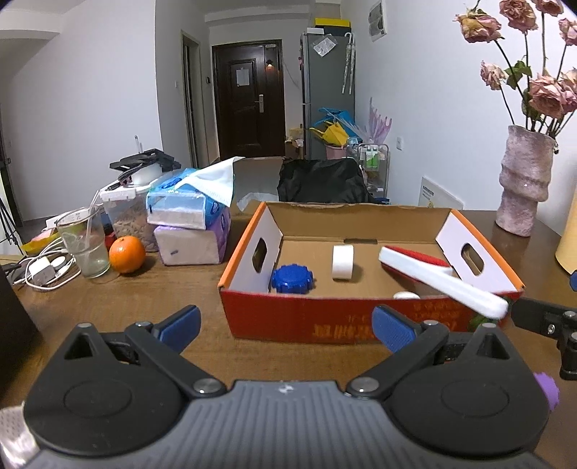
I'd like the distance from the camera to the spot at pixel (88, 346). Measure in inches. About 2.9 inches.
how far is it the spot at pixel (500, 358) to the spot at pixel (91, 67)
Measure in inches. About 128.5 inches.
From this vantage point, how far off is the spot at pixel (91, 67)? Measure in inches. About 70.0 inches.
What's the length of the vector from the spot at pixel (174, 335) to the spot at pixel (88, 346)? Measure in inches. About 1.6 inches.
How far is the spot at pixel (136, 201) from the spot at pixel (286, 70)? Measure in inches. About 174.0 inches.
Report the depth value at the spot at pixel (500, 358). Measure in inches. About 2.6 inches.
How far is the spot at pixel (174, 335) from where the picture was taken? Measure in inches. About 4.2 inches.
